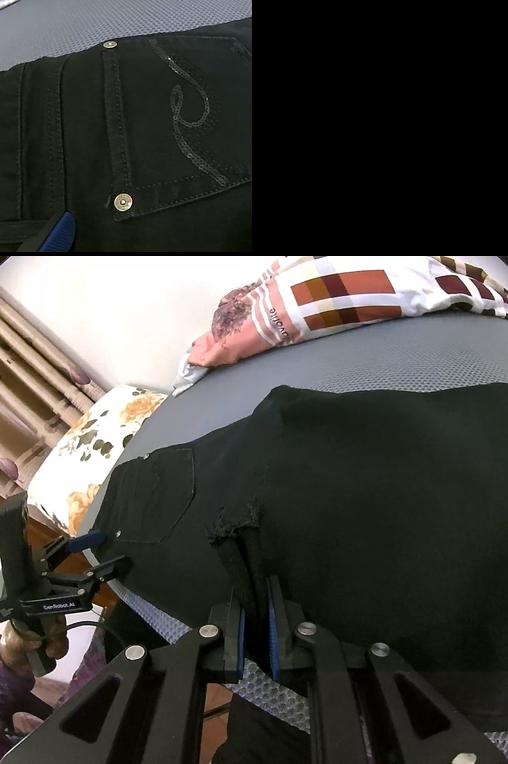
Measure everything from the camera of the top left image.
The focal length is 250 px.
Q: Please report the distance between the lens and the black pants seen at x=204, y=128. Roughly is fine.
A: Roughly 14cm.
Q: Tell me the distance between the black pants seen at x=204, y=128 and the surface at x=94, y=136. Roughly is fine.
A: They're about 6cm apart.
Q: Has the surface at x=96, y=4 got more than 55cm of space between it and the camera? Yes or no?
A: No
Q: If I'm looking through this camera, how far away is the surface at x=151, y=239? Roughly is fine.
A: 11cm from the camera.
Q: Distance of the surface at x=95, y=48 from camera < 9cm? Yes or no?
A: No
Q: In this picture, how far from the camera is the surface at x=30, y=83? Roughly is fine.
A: Somewhere near 16cm.
